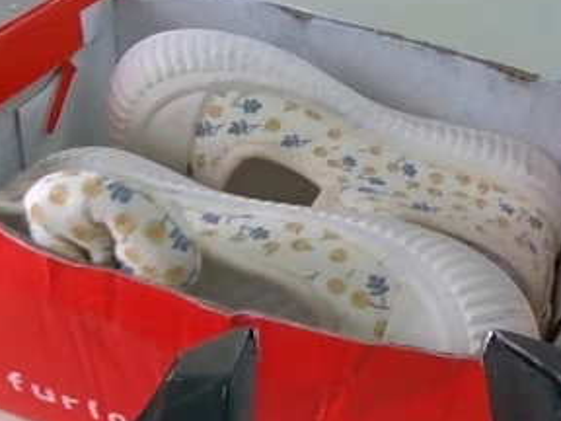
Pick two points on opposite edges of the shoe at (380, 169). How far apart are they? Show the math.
Real size ≈ 15.9 cm
Edge pixels: (121, 62), (560, 245)
Size in the image = √((560 - 121)² + (245 - 62)²) = 476 px
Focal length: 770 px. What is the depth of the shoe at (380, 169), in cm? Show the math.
Distance from the camera = focal length · real size / size in the image = 770 · 15.9 / 476 = 25.7 cm
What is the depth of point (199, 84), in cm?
25.8
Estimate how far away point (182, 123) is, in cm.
25.8
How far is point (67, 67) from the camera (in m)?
0.271
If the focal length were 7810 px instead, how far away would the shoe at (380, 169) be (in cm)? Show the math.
Distance from the camera = focal length · real size / size in the image = 7810 · 15.9 / 476 = 260.9 cm
